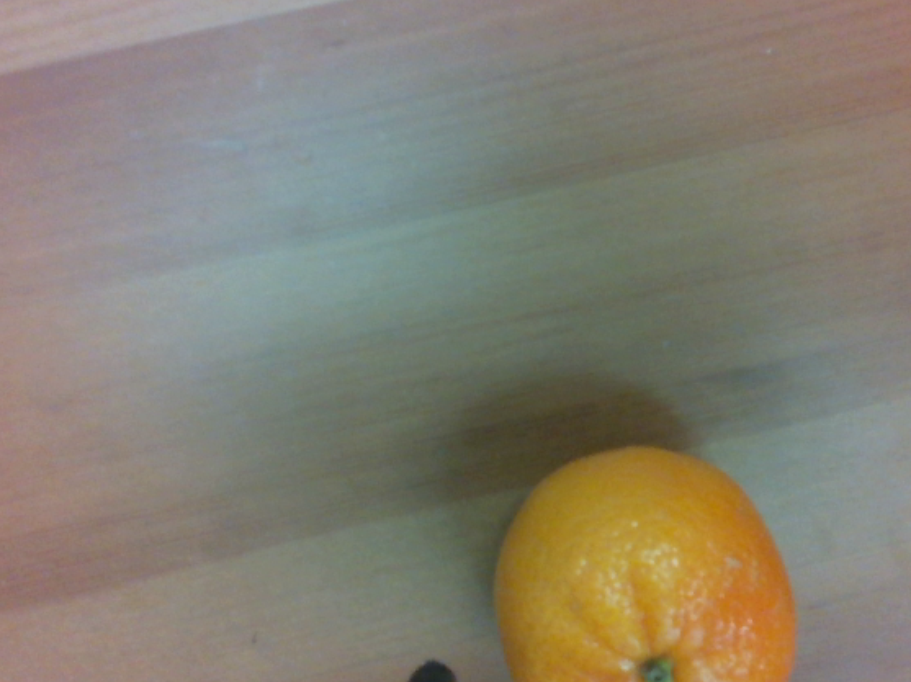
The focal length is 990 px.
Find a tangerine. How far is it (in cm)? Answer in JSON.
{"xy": [645, 589], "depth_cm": 15.1}
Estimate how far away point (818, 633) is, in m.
0.199
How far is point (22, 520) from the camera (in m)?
0.189
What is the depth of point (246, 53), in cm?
18.1
